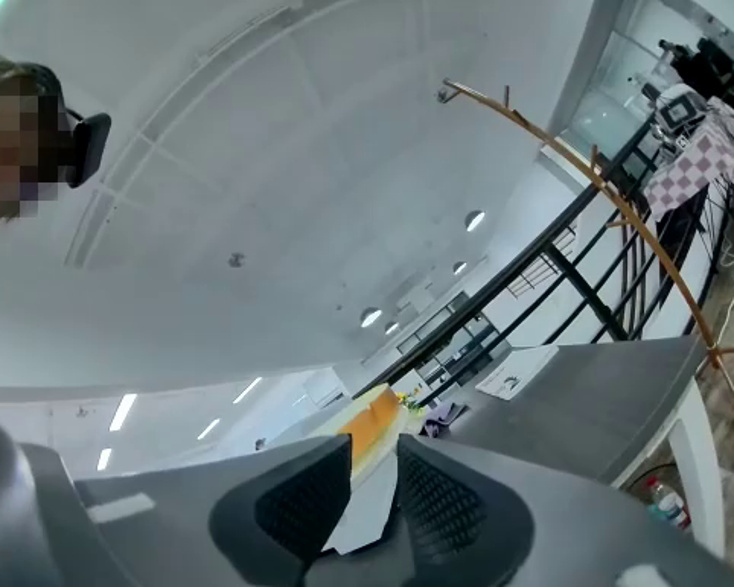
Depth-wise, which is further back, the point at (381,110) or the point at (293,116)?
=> The point at (381,110).
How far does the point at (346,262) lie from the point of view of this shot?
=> 498 centimeters.
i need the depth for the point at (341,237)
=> 436 centimeters.
